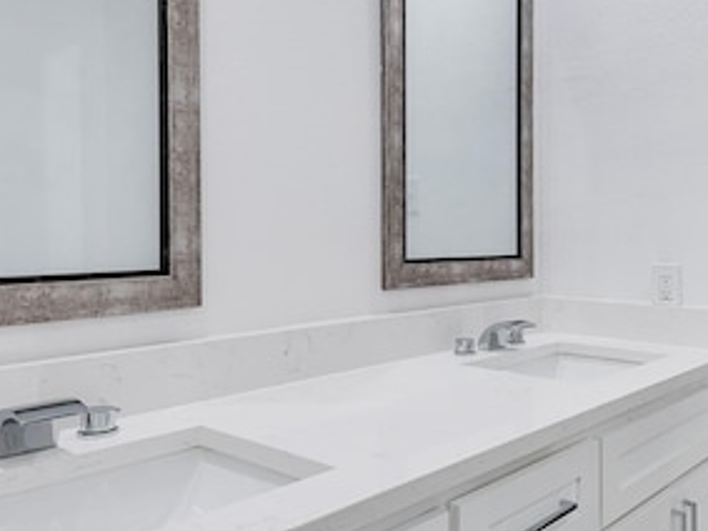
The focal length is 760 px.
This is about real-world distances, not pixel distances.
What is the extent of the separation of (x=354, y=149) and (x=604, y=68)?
76cm

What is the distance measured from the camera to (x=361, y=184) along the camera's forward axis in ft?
5.19

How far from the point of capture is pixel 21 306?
1.12 metres

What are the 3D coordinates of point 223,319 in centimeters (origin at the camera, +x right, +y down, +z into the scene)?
(-22, 9, 135)

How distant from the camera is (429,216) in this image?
172 cm

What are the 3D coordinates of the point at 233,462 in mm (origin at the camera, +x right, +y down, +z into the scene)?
(-159, 270, 1087)

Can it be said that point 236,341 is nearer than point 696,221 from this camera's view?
Yes

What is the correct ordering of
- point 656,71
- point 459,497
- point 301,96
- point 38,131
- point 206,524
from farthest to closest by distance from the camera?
point 656,71, point 301,96, point 38,131, point 459,497, point 206,524

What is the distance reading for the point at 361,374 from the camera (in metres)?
1.49

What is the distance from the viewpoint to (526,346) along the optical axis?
1762 mm

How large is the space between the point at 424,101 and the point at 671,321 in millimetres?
781

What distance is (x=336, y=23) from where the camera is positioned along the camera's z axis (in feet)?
4.97

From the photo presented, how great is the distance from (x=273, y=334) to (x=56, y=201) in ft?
1.41

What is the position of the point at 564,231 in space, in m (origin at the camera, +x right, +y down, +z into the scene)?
(0.57, -0.09, 1.97)

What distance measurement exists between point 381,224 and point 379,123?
0.21 metres

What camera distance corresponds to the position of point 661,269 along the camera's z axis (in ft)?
5.77

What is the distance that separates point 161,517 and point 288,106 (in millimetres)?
748

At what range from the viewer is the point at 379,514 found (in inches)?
32.6

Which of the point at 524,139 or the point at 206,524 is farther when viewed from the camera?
the point at 524,139

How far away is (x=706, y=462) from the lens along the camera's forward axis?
1536mm

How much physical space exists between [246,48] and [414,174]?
0.49m

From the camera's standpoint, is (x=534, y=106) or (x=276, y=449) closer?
(x=276, y=449)

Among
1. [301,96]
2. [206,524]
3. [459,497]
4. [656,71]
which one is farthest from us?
[656,71]
